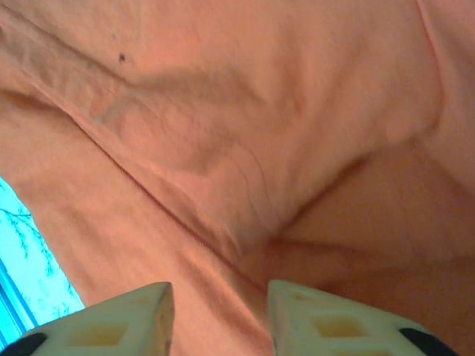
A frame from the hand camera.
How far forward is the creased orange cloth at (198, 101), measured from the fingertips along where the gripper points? around 5.2 centimetres
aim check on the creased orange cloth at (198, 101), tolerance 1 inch no
